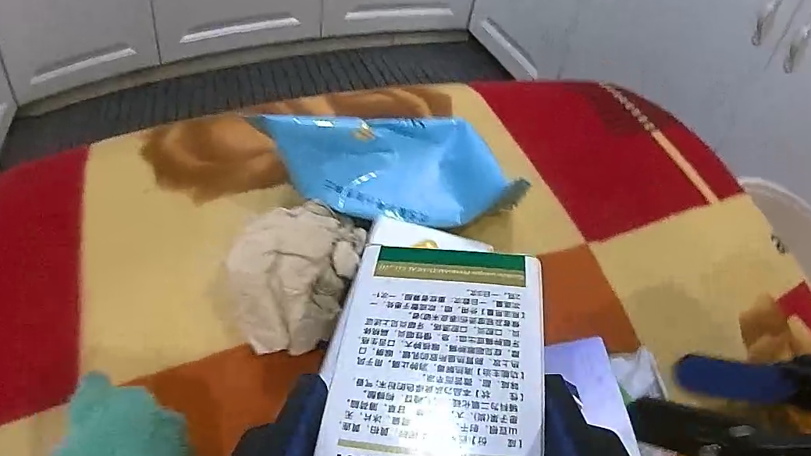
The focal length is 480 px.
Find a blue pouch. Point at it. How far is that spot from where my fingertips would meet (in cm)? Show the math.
Where the fingertips would meet: at (429, 398), depth ≈ 13.1 cm
Blue pouch: at (429, 171), depth ≈ 19.0 cm
Ahead = object depth - fingertip depth = 19.0 - 13.1 = 5.9 cm
Right of the fingertips ≈ 0.0 cm
Down from the fingertips ≈ -7.5 cm
Distance = √(ahead² + right² + down²) = √(5.9² + 0.0² + (-7.5)²) = 9.5 cm
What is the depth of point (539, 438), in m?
0.10
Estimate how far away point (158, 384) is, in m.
0.17
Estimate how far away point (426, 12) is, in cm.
128.5
